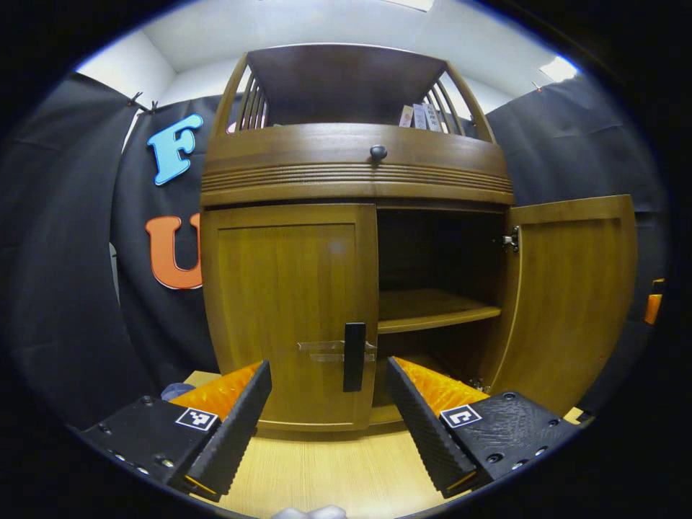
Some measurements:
<question>Is the separation between the shelf seen at column 432, row 308 and the camera under 300 millimeters? Return a boolean.</question>
<answer>False</answer>
<question>Is the separation between the black handle seen at column 354, row 356 and the camera under 190 millimeters? Return a boolean.</question>
<answer>False</answer>
<question>Is the separation between the round knob seen at column 378, row 152 and the camera under 440 millimeters? Return a boolean.</question>
<answer>True</answer>
<question>Is the separation between the point at column 146, row 239 and the camera under 290 millimeters? Return a boolean.</question>
<answer>False</answer>
<question>Is the separation between the point at column 246, row 294 and the camera under 200 millimeters? Return a boolean.</question>
<answer>False</answer>
<question>Is the separation between the wooden shoe cabinet seen at column 349, row 162 and the camera under 160 millimeters? Return a boolean.</question>
<answer>False</answer>
<question>How far away does the point at column 357, row 254 sit from the point where this was shot (millimeters)? No need to be exact. Just the number.</question>
<answer>315</answer>
